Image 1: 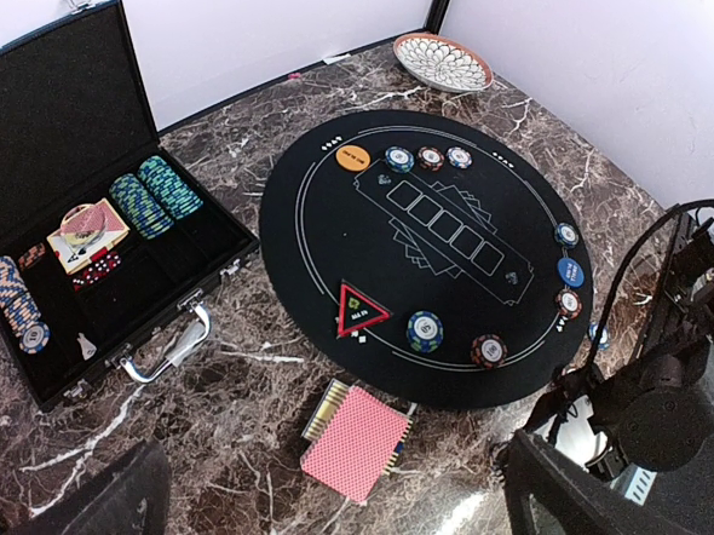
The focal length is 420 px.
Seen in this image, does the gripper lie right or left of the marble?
right

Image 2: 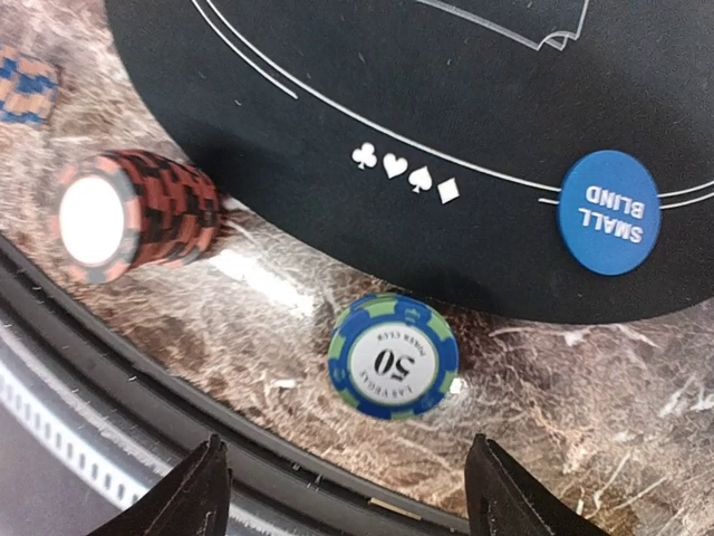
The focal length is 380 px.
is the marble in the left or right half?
right

